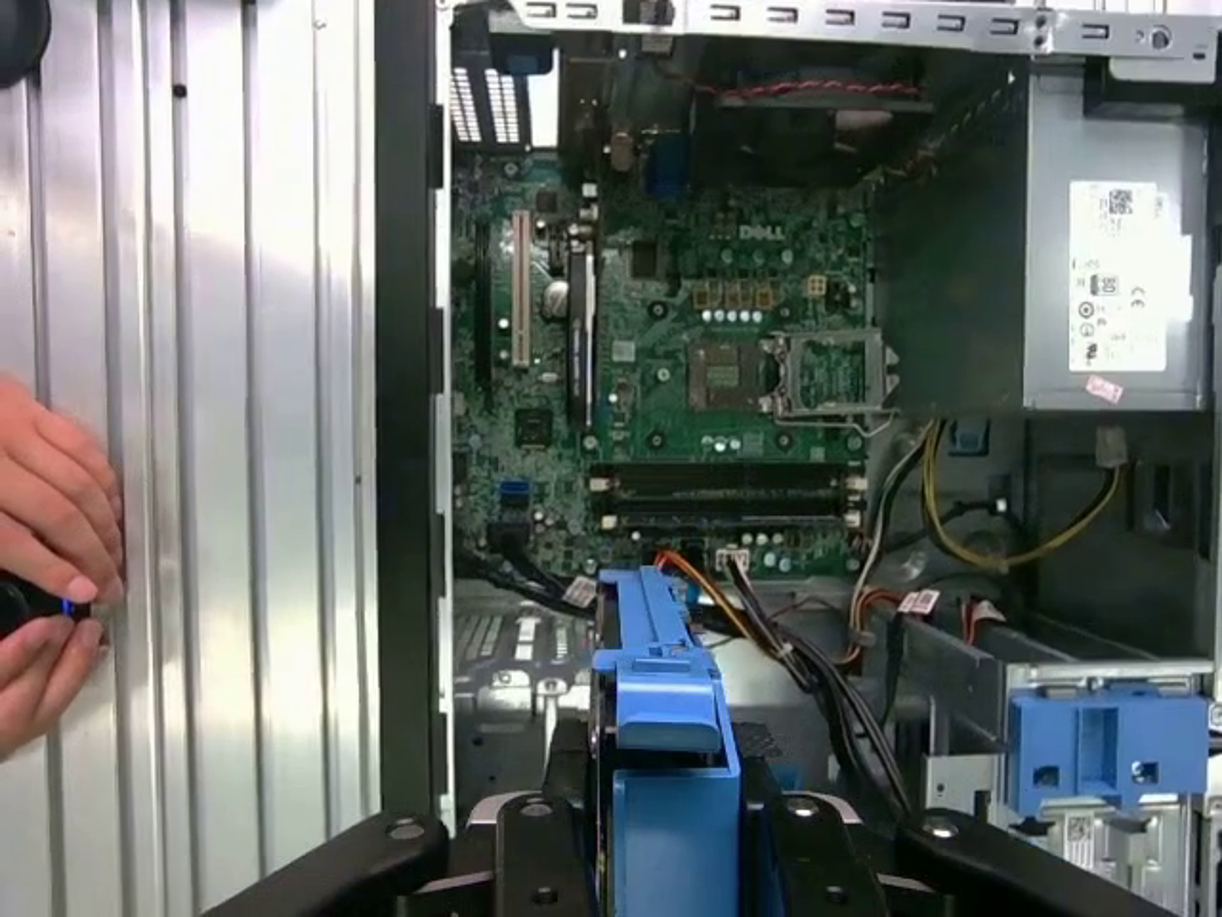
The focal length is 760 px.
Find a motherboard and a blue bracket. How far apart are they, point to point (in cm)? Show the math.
Motherboard: pixel (673, 362), depth ≈ 44.0 cm
Blue bracket: pixel (1121, 744), depth ≈ 30.4 cm
Difference across the image ≈ 24.3 cm
Depth difference = 44.0 − 30.4 = 13.6 cm
Total distance = √(difference across the image² + depth difference²) = √(24.3² + 13.6²) = 27.8 cm
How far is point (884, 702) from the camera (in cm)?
39.7
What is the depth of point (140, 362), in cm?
43.9
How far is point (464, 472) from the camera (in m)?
0.425
